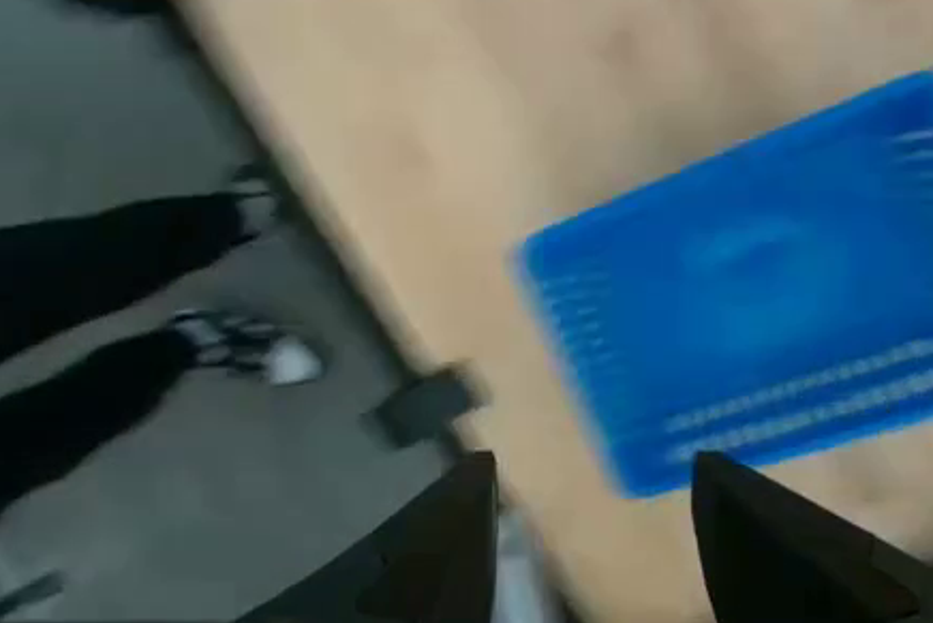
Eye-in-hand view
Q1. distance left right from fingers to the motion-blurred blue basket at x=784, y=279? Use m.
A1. right by 0.091

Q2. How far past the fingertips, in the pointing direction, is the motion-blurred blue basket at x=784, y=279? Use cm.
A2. 18.9

